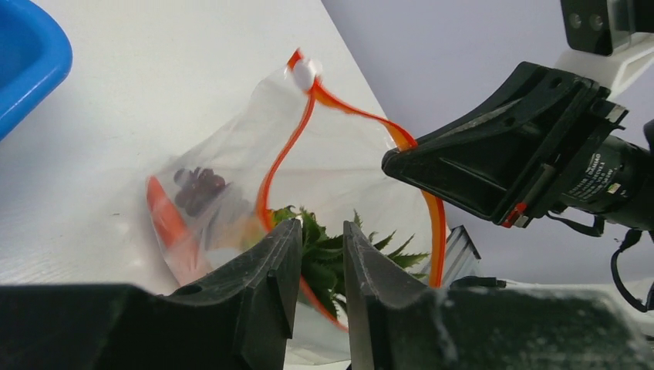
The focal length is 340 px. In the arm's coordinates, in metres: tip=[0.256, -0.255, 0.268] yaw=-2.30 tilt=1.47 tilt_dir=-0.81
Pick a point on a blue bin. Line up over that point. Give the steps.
Blue bin: at (35, 45)
Going straight down, the gripper lands at: (153, 312)
Offset right in the picture ≈ -0.152 m
Offset up in the picture ≈ 0.143 m
Picture right, in the arm's axes = (cos(yaw), sin(yaw)) = (cos(-2.30), sin(-2.30)) = (-0.666, -0.746)
Picture up, in the arm's axes = (-sin(yaw), cos(yaw)) = (0.746, -0.666)
Move = offset right × picture right + offset up × picture up = -0.152 × (-0.666, -0.746) + 0.143 × (0.746, -0.666) = (0.208, 0.018) m
New position = tip + move = (0.256, -0.255) + (0.208, 0.018) = (0.464, -0.237) m
Distance to move = √(0.208² + 0.018²) = 0.209 m
Lined up before the move (within 0.02 m)? 0.209 ≥ 0.02, so no
